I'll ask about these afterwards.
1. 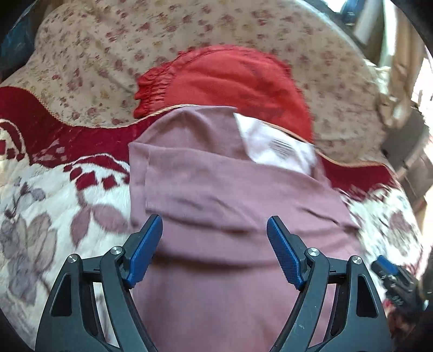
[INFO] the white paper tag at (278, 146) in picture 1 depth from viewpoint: 26 centimeters.
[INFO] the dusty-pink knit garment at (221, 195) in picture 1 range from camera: 19 centimeters.
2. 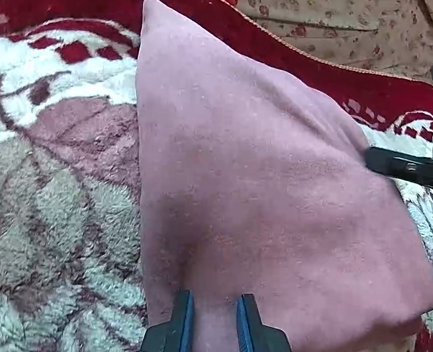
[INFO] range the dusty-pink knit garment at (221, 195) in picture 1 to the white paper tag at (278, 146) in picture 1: 14 centimeters.
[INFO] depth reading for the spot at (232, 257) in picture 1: 16 centimeters.
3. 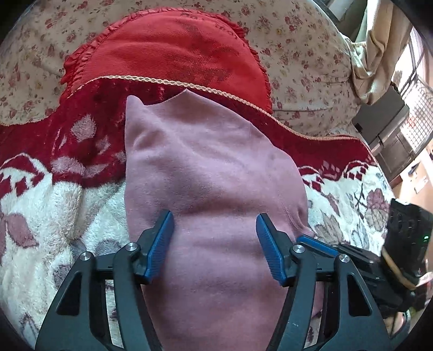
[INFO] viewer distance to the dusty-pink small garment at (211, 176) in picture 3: 14 centimeters.
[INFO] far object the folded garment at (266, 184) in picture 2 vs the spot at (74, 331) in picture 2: The folded garment at (266, 184) in picture 2.
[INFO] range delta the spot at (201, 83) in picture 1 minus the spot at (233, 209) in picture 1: 7 centimeters.
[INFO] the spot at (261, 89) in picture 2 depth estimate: 19 centimeters.
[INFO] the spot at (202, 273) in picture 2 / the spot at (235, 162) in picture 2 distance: 5 centimeters.
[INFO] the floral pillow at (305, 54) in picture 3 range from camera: 37 centimeters.
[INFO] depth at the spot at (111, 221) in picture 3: 12 centimeters.
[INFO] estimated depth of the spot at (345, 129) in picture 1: 46 centimeters.
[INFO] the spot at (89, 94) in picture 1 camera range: 29 centimeters.
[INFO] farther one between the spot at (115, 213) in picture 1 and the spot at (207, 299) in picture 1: The spot at (115, 213) in picture 1.
